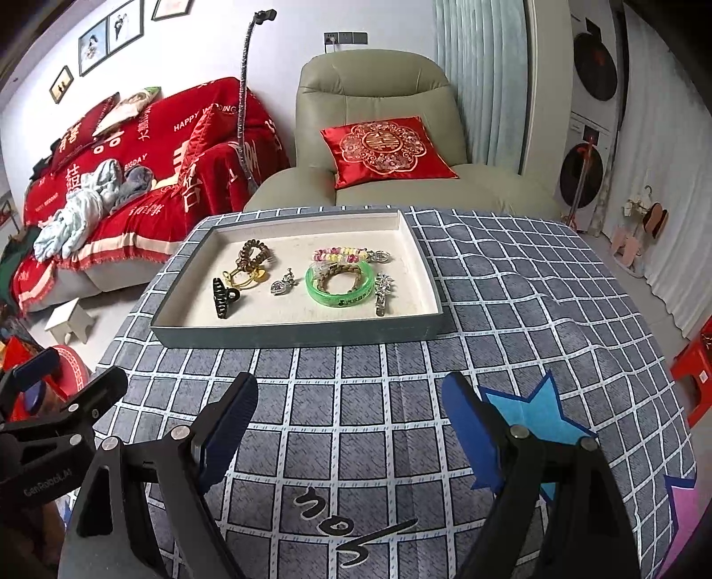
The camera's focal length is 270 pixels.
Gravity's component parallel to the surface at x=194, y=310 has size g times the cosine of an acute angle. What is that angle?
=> 89 deg
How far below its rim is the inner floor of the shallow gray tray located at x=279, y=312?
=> 30 mm
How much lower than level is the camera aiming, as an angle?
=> 41 deg
